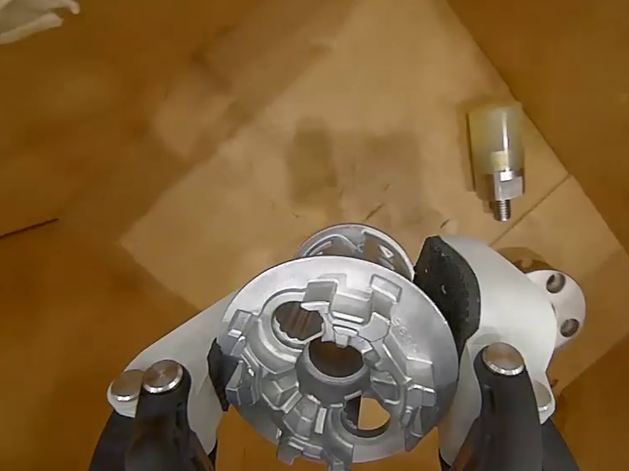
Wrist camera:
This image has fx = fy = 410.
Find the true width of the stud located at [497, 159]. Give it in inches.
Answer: 1.1
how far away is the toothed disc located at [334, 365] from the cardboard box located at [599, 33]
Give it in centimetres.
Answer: 14.1
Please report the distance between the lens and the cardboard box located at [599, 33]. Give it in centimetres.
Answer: 13.3
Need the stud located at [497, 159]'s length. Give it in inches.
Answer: 2.5
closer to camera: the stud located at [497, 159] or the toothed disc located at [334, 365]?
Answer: toothed disc
